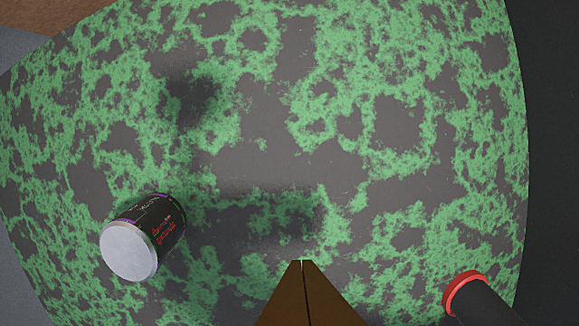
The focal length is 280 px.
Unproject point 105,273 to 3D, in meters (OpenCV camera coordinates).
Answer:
(-0.304, 0.181, 0.374)

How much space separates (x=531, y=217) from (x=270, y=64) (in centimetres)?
49.8

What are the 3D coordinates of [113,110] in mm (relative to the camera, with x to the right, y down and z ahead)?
(-238, -71, 327)

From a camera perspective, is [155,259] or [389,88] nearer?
[155,259]

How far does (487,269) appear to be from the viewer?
392 mm

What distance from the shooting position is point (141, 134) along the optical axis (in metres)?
0.335

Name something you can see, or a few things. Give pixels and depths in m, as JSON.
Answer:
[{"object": "can", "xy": [143, 236], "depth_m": 0.247}]

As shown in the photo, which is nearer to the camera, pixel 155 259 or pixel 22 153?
pixel 155 259

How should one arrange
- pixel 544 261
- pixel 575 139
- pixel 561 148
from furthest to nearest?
pixel 544 261 → pixel 561 148 → pixel 575 139

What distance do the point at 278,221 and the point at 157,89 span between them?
231 millimetres

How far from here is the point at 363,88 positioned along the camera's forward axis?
332 mm

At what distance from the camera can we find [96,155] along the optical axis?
0.338 metres

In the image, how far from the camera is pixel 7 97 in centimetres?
31.2

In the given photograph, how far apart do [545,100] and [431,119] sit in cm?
20.0

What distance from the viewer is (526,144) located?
35.1cm

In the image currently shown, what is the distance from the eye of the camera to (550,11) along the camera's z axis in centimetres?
22.5

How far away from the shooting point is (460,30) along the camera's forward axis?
0.317m

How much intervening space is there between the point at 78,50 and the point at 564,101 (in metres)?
0.694
